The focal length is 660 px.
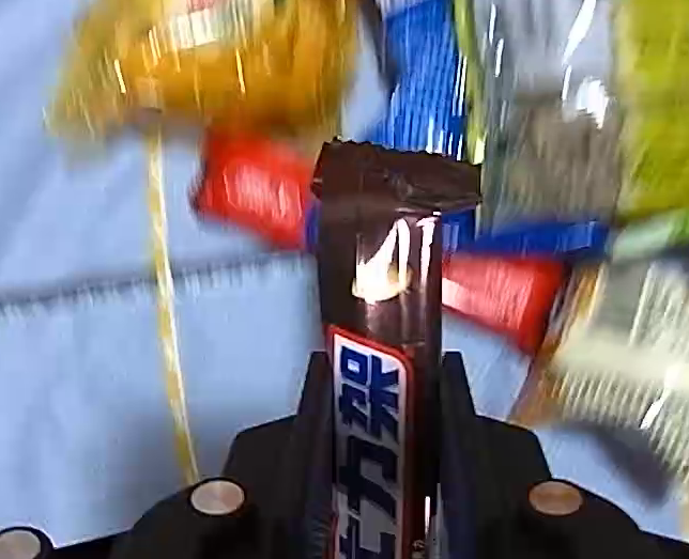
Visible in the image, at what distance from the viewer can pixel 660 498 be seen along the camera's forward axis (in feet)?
0.620

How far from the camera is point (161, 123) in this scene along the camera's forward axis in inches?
7.90

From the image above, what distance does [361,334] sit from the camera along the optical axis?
0.114 metres

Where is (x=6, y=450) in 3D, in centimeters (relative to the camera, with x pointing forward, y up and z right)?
(19.5, -5.9, -11.3)

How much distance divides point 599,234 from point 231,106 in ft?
0.384

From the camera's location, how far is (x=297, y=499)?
0.086 meters

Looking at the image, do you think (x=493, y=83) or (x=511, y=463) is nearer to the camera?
(x=511, y=463)

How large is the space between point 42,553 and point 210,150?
0.157 meters

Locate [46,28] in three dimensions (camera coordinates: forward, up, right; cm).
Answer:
(22.9, 9.7, -12.0)

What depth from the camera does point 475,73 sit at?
0.177 m

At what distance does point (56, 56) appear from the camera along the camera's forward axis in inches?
8.91

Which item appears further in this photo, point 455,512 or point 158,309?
point 158,309

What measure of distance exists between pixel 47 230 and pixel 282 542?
16.9 centimetres

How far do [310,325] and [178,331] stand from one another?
0.042m

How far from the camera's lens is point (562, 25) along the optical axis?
16.3cm

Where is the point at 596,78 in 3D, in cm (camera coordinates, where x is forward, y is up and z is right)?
(16.4, 5.4, 6.9)

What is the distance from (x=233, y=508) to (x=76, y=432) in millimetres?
137

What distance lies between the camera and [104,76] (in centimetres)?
18.6

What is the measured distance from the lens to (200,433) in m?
0.197

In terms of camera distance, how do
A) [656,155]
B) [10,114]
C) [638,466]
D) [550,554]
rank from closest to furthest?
[550,554] → [656,155] → [638,466] → [10,114]

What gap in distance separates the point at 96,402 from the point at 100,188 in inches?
2.84

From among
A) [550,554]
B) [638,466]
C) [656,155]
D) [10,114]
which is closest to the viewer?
[550,554]
